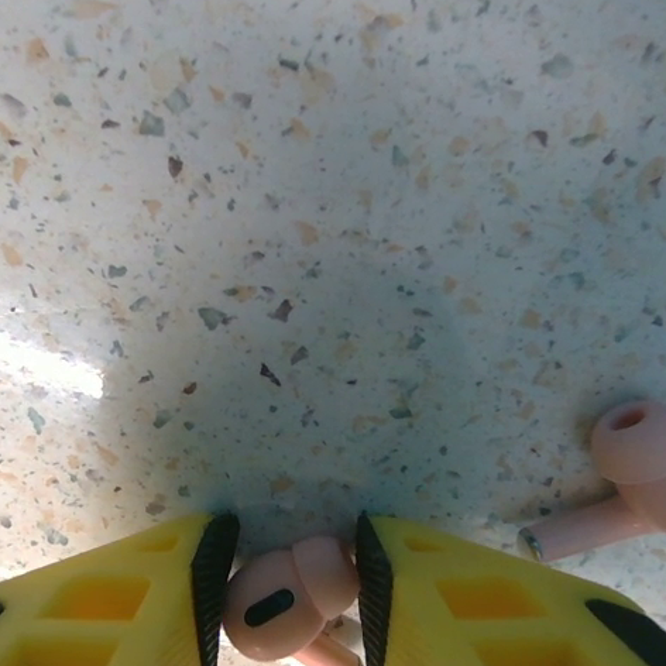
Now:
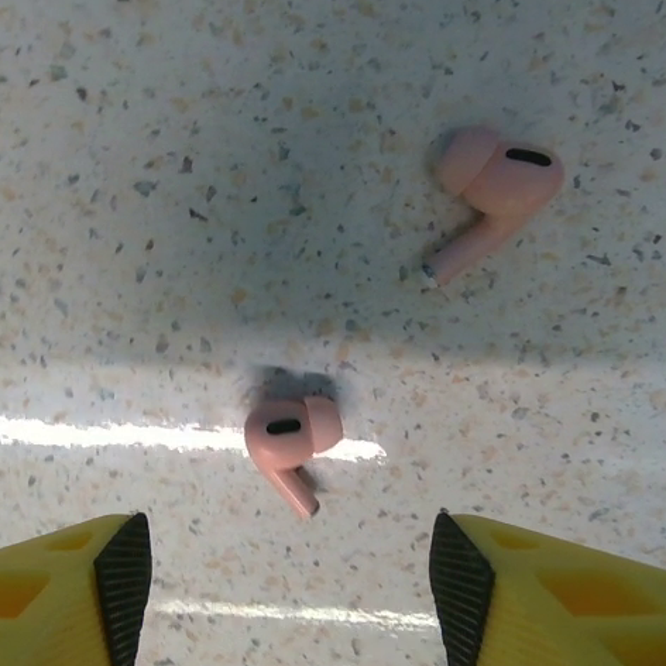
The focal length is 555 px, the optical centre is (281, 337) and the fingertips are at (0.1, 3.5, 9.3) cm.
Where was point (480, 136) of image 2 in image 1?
out of view
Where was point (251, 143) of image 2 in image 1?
[381, 315]
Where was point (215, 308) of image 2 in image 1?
[245, 487]
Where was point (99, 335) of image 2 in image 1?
[75, 469]
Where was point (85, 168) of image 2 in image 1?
[139, 263]
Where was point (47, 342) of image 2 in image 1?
out of view
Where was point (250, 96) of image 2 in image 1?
[406, 258]
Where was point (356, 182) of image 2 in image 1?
[487, 405]
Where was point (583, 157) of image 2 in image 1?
out of view
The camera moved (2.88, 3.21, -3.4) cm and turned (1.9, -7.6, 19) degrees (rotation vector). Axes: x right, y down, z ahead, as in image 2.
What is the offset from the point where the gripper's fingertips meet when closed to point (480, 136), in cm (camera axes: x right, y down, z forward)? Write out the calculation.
Match in image 1: out of view, so can't triangulate
Estimated depth ≈ 10.1 cm
Right of the camera = (x - centre x) * depth / focal length = (480 - 281) * 10.1 / 555 = 3.6 cm
Down from the camera = (y - centre y) * depth / focal length = (136 - 337) * 10.1 / 555 = -3.7 cm
From the fingertips = (right, down, depth) - fingertips = (3.6, -3.7, 10.1) - (0.1, 3.5, 9.3) = (3.5, -7.2, 0.8) cm
Is that point where the fingertips would close? no
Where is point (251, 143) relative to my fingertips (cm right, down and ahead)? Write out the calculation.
Match in image 1: (381, 315)
Lens distortion: small
With the camera's turn undone = (381, 315) rotated by (-1.9, 7.6, -19) degrees = (448, 288)
Disparity in x = 448 - 251 = 197 px
Pixels from centre = 448 - 281 = 167 px
Depth = (focal length * move right - pixels from centre * move ahead) / disparity = (555 * 2.88 - 167 * (-3.4)) / 197 = (1598.4 - (-567.8)) / 197 = 2166.2 / 197 = 11.0 cm
Right of the camera = (x - centre x) * depth / focal length = (251 - 281) * 11.0 / 555 = -0.6 cm
Down from the camera = (y - centre y) * depth / focal length = (143 - 337) * 11.0 / 555 = -3.8 cm
From the fingertips = (right, down, depth) - fingertips = (-0.6, -3.8, 11.0) - (0.1, 3.5, 9.3) = (-0.7, -7.3, 1.7) cm
Is that point where the fingertips would close? no
